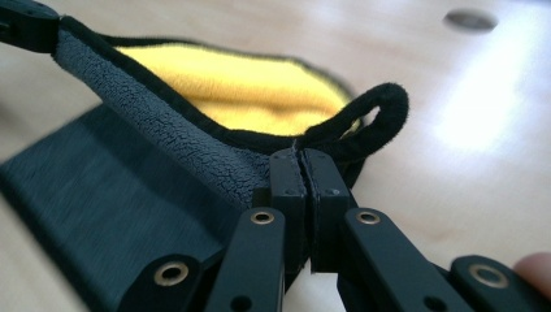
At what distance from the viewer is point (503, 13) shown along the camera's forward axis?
311 millimetres

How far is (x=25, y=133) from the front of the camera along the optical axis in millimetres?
218

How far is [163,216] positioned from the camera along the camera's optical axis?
16.5cm

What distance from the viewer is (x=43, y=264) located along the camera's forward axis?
153 millimetres

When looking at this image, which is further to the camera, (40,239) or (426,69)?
(426,69)

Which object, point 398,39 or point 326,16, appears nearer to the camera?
point 398,39

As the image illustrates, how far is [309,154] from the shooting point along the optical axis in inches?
3.60

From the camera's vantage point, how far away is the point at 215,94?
190 mm

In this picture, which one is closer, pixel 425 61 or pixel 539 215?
pixel 539 215

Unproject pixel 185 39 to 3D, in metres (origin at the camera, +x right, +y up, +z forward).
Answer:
(-0.094, 0.122, 0.296)

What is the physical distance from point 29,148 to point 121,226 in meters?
0.110

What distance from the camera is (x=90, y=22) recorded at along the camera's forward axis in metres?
0.331

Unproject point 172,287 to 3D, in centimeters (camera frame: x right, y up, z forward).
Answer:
(-1.9, -2.4, 5.1)

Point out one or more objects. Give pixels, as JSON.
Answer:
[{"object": "towel", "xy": [168, 156]}]

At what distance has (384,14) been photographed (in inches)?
12.56

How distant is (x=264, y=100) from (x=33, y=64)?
10.13 inches

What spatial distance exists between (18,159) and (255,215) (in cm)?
22.0

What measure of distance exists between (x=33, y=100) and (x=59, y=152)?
83 millimetres
